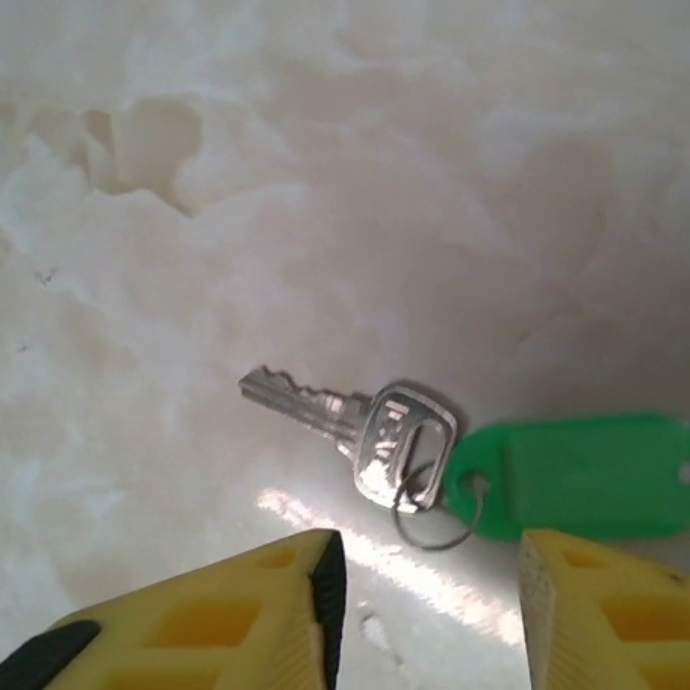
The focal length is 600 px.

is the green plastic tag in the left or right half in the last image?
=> right
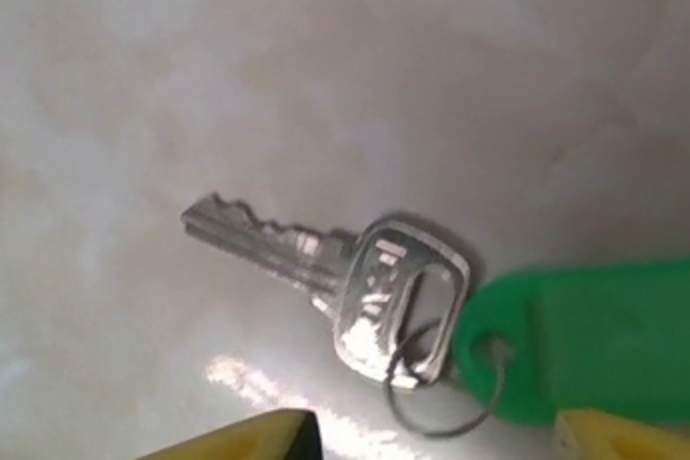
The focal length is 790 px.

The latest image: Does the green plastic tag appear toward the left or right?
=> right
